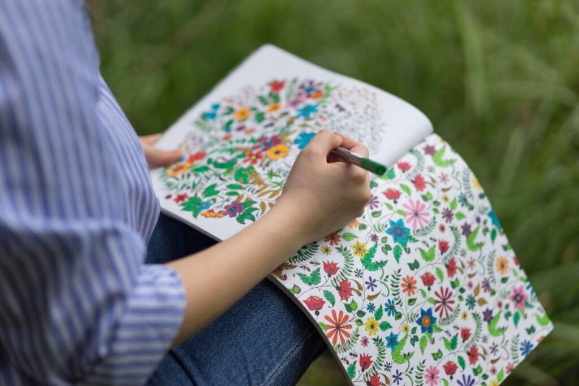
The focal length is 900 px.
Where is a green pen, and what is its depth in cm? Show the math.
Location: (359, 160)
Edge pixels: (332, 150), (385, 172)
Size in the image = sqrt((385 - 332)^2 + (172 - 150)^2) = 57 px
True size ≈ 6.0 cm
Depth = focal length * true size / size in the image = 900 * 6.0 / 57 = 94.7 cm
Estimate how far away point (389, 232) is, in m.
1.012
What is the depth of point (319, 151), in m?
0.953
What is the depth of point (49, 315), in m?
0.764
